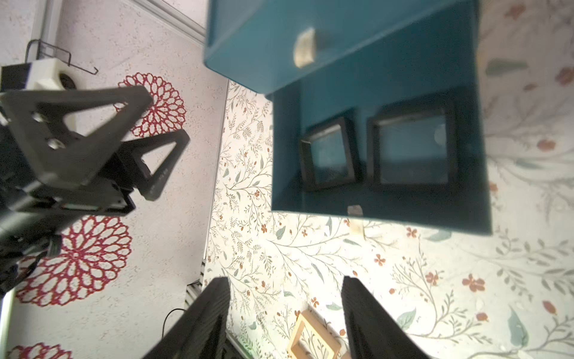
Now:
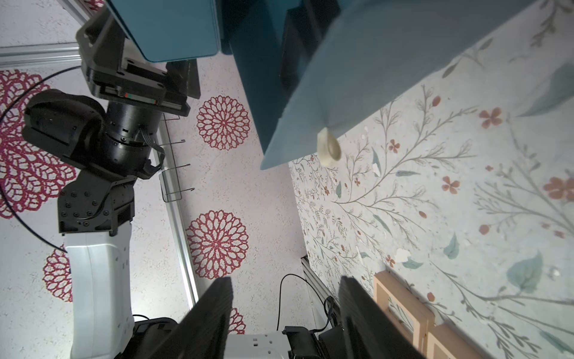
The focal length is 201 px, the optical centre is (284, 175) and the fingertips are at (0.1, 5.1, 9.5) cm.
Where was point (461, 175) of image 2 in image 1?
[387, 256]
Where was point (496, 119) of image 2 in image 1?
[414, 234]
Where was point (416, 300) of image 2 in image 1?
[329, 334]
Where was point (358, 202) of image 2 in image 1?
[299, 249]
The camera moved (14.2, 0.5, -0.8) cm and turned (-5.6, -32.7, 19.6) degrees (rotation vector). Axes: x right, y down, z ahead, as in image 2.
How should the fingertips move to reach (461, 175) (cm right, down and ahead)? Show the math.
Match in image 1: (387, 256)
Lens distortion: small
Without the rotation = (387, 256) rotated by (5.6, 32.7, -19.6) degrees = (664, 191)
Disparity in x = 664 − 461 = 203 px
Pixels from centre = 664 − 284 = 380 px
Depth = (focal length × move right − pixels from centre × move ahead) / disparity = (201 × 14.2 − 380 × (-0.8)) / 203 = (2854.2 − (-304)) / 203 = 3158.2 / 203 = 15.6 cm
Right of the camera = (x − centre x) × depth / focal length = (461 − 284) × 15.6 / 201 = 13.7 cm
Down from the camera = (y − centre y) × depth / focal length = (175 − 175) × 15.6 / 201 = 0.0 cm
From the fingertips = (right, down, depth) − fingertips = (13.7, 0.0, 15.6) − (0.1, 5.1, 9.5) = (13.6, -5.1, 6.1) cm
Between the fingers? no
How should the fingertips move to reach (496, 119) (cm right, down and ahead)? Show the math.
Match in image 1: (414, 234)
Lens distortion: small
Without the rotation = (414, 234) rotated by (5.6, 32.7, -19.6) degrees = (749, 135)
Disparity in x = 749 − 496 = 253 px
Pixels from centre = 749 − 284 = 465 px
Depth = (focal length × move right − pixels from centre × move ahead) / disparity = (201 × 14.2 − 465 × (-0.8)) / 253 = (2854.2 − (-372)) / 253 = 3226.2 / 253 = 12.8 cm
Right of the camera ≈ 13.5 cm
Down from the camera ≈ -3.3 cm
From the fingertips = (right, down, depth) − fingertips = (13.5, -3.3, 12.8) − (0.1, 5.1, 9.5) = (13.4, -8.4, 3.3) cm
Between the fingers? no
